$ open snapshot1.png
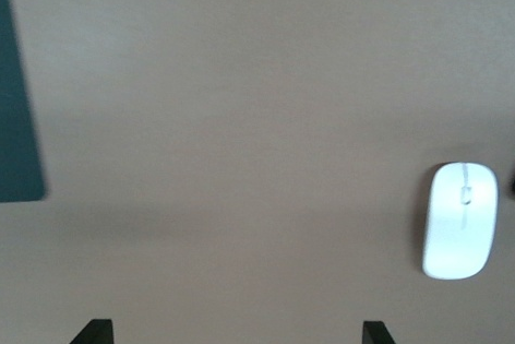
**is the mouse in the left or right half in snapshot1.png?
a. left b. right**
b

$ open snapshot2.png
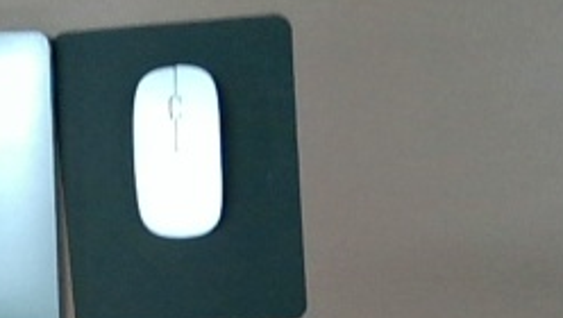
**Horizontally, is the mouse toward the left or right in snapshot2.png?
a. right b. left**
b

